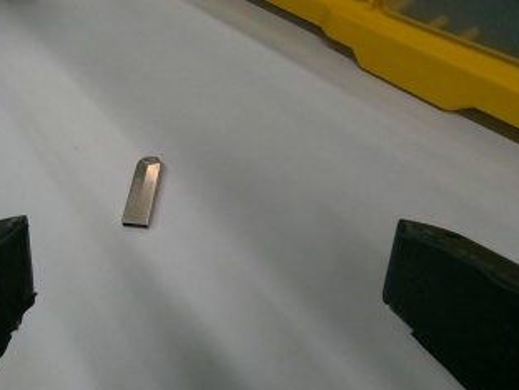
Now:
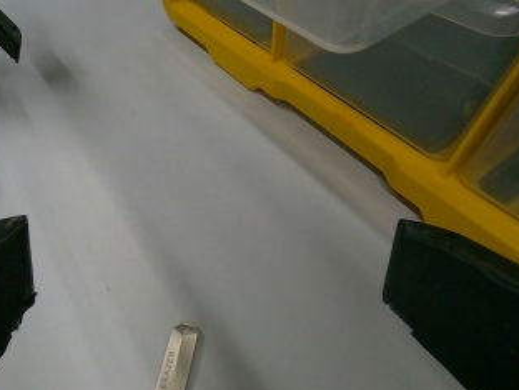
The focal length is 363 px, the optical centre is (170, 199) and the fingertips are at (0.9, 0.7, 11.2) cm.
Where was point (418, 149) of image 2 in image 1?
out of view
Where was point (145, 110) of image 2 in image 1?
[102, 11]
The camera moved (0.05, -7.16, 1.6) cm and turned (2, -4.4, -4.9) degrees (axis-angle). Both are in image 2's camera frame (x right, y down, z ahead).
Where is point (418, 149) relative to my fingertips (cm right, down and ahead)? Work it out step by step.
Match in image 1: out of view, so can't triangulate
Depth by eye ≈ 17.6 cm
Right of the camera = (x - centre x) * depth / focal length = (418 - 170) * 17.6 / 363 = 12.0 cm
Down from the camera = (y - centre y) * depth / focal length = (149 - 199) * 17.6 / 363 = -2.4 cm
Offset = (right, down, depth) - fingertips = (12.0, -2.4, 17.6) - (0.9, 0.7, 11.2) = (11.1, -3.1, 6.4) cm
Between the fingers? no
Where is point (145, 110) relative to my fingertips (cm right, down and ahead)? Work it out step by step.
Match in image 1: (102, 11)
Lens distortion: small
Corrected for the turn = (102, 11) rotated by (-2, 4.4, 4.9) degrees = (147, 25)
Disparity in y = 25 - 110 = -85 px
Pixels from centre = 25 - 199 = -174 px
Depth = (focal length * move down - pixels from centre * move ahead) / disparity = (363 * (-7.16) - (-174) * 1.6) / (-85) = (-2599.08 - (-278.4)) / (-85) = -2320.68 / (-85) = 27.3 cm
Right of the camera = (x - centre x) * depth / focal length = (145 - 170) * 27.3 / 363 = -1.9 cm
Down from the camera = (y - centre y) * depth / focal length = (110 - 199) * 27.3 / 363 = -6.7 cm
Offset = (right, down, depth) - fingertips = (-1.9, -6.7, 27.3) - (0.9, 0.7, 11.2) = (-2.8, -7.4, 16.1) cm
Between the fingers? no
